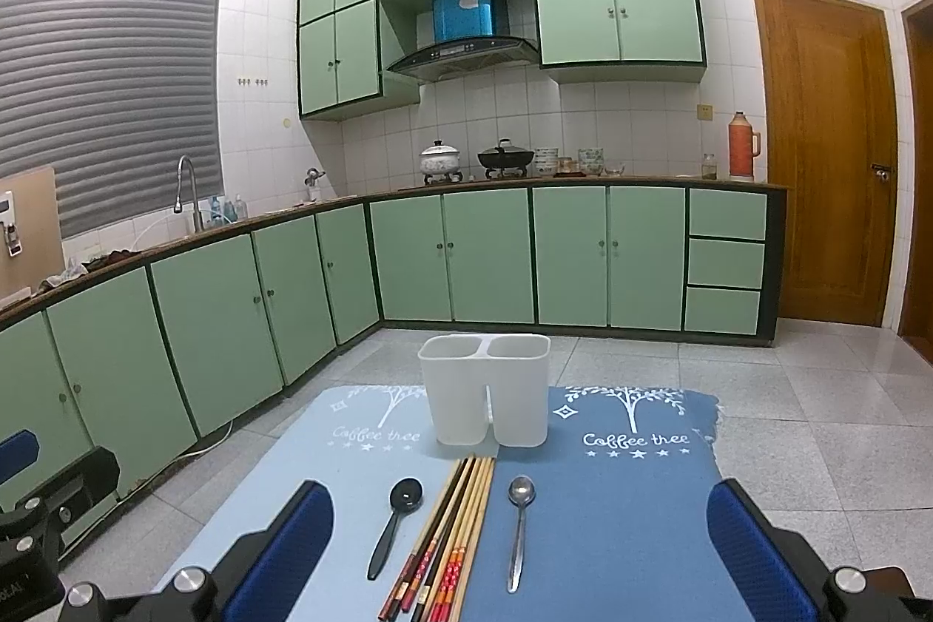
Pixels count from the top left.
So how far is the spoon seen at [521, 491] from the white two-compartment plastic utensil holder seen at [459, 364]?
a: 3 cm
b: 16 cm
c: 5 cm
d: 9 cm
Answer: b
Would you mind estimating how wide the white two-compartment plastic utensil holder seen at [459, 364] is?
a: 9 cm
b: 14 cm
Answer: b
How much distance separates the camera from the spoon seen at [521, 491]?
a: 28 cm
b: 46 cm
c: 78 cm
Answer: b
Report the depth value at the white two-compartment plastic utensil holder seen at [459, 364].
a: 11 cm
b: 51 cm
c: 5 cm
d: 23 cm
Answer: b
